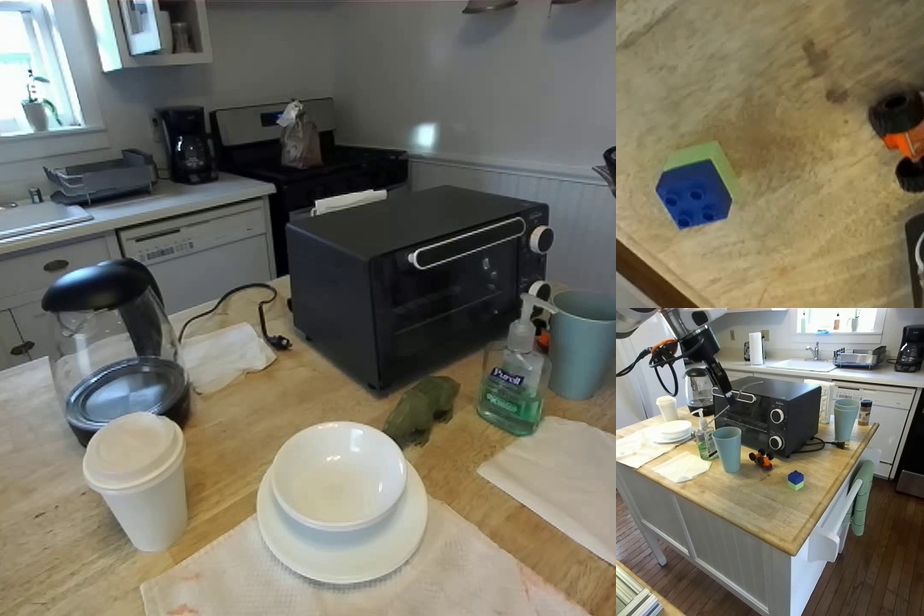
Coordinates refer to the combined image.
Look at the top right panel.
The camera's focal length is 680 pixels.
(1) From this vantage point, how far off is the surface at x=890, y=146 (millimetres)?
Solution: 392 mm.
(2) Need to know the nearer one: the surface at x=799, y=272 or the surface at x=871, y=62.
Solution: The surface at x=871, y=62.
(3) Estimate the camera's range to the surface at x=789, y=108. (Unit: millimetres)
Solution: 416 mm.
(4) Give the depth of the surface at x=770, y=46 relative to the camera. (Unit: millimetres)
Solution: 394 mm.
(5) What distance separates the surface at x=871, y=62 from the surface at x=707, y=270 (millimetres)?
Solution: 214 mm.
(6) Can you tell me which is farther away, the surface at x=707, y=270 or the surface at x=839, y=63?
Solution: The surface at x=707, y=270.
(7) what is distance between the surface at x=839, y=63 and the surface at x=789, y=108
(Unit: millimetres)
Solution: 44 mm.
